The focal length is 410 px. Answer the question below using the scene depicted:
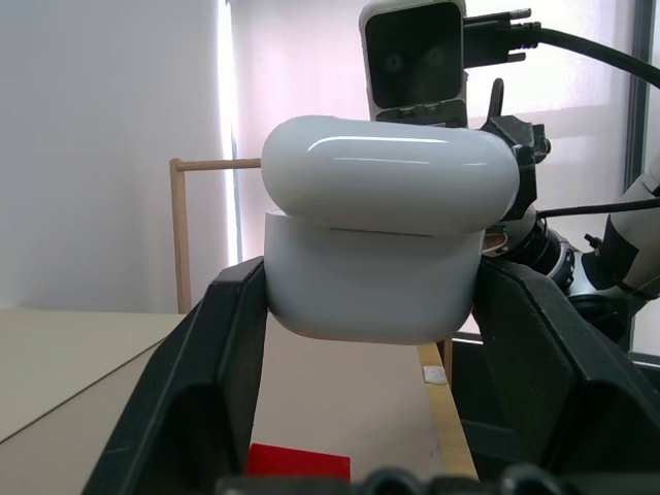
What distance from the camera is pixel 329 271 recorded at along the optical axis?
0.299ft

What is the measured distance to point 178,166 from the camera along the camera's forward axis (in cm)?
110.5

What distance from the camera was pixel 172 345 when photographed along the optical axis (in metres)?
0.066

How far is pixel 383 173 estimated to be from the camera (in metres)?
0.075

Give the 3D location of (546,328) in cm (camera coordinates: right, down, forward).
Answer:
(3.5, 1.3, 6.6)

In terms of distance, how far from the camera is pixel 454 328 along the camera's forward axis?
93mm

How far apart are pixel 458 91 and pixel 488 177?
0.125 m

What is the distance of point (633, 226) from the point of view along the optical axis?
0.929 ft

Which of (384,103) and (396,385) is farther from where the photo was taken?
(396,385)

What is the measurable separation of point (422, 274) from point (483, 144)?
0.030m

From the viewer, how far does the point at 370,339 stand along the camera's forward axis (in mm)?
95

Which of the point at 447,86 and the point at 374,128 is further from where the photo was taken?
the point at 447,86

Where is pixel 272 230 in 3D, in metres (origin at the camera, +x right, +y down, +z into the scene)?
(-0.013, -0.005, 0.091)

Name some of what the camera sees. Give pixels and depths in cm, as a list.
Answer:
- case (375, 254): 8.9 cm

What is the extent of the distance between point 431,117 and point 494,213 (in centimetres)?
11.9

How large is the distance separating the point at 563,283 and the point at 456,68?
0.209 meters

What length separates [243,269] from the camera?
3.69 inches

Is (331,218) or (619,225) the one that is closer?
(331,218)
